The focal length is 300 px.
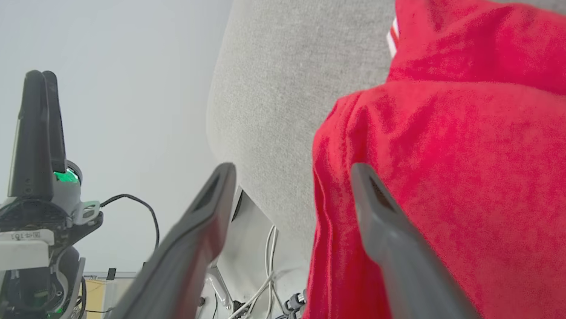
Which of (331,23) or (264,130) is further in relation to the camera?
(264,130)

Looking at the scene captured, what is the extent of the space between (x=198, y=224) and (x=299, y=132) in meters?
0.158

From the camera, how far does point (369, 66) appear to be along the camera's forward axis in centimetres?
17.3

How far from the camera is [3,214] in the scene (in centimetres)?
19.7

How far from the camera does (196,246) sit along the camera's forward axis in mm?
75

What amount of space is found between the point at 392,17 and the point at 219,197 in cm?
14.3

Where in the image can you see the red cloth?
[508, 182]

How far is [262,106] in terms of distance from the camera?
28.5 centimetres

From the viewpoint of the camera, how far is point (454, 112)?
0.112 meters

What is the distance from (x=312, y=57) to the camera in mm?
224

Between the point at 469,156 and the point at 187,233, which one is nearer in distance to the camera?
the point at 187,233

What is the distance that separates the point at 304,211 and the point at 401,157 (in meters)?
0.107

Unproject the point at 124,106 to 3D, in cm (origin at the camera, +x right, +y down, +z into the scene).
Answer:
(-35.6, -11.8, 66.7)

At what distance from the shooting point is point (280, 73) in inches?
10.35

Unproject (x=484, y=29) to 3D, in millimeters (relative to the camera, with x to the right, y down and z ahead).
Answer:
(79, -51, 111)

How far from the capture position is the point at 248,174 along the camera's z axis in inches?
11.87

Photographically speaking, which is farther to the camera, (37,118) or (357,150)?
(37,118)

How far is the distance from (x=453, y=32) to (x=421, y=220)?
7.8 cm
